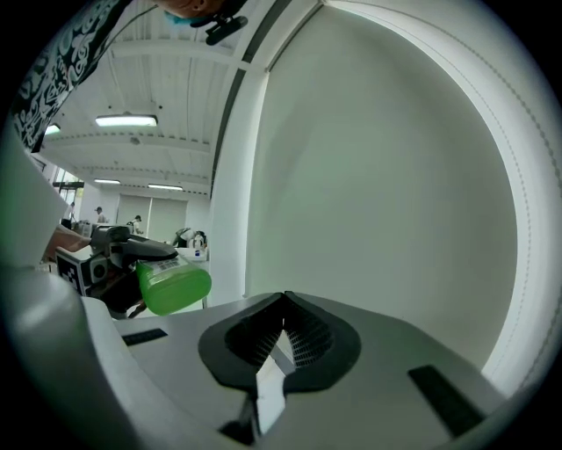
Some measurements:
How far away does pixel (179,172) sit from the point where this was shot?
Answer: It's about 131.7 inches away.
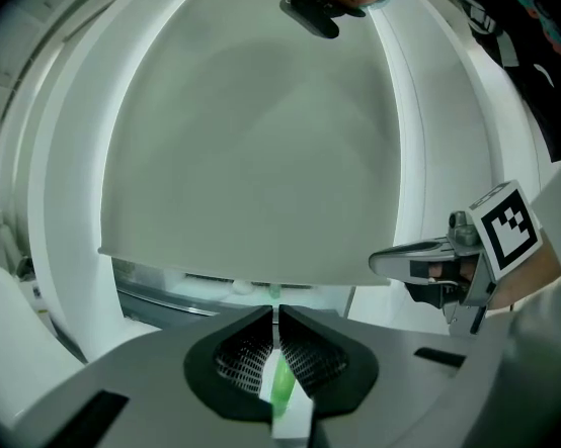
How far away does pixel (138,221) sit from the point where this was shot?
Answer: It's about 12.1 inches away.
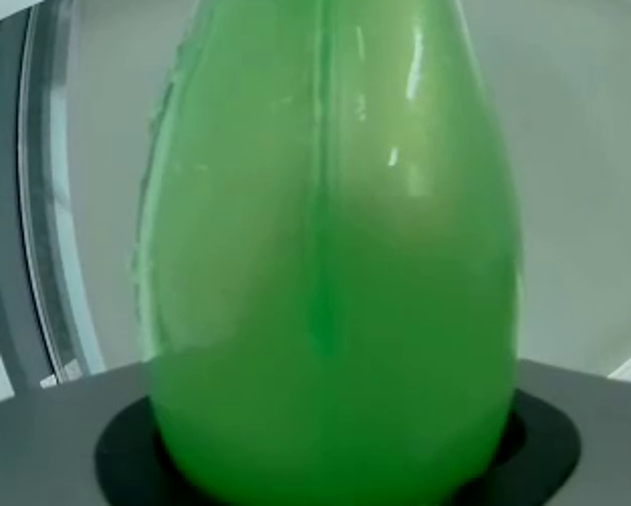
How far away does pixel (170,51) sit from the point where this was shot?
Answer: It's about 12.1 inches away.
